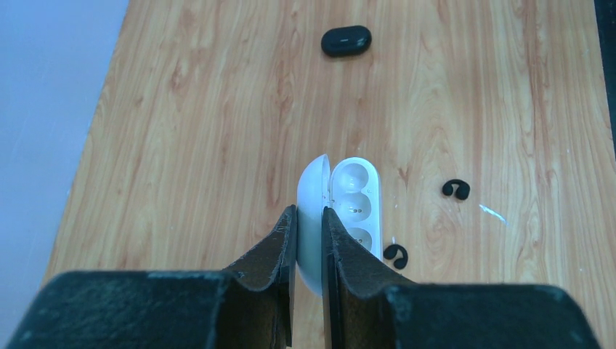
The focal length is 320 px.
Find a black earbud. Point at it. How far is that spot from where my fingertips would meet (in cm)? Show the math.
Where the fingertips would meet: at (310, 214), depth ≈ 14.9 cm
Black earbud: at (463, 190), depth ≈ 32.9 cm
Ahead = object depth - fingertip depth = 32.9 - 14.9 = 18.0 cm
Right of the fingertips ≈ 15.9 cm
Down from the fingertips ≈ -0.3 cm
Distance = sqrt(ahead^2 + right^2 + down^2) = sqrt(18.0^2 + 15.9^2 + (-0.3)^2) = 24.0 cm
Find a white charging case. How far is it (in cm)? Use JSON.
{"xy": [345, 190], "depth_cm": 15.2}
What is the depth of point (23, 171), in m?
0.429
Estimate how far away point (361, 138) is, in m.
0.386
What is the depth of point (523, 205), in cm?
32.1
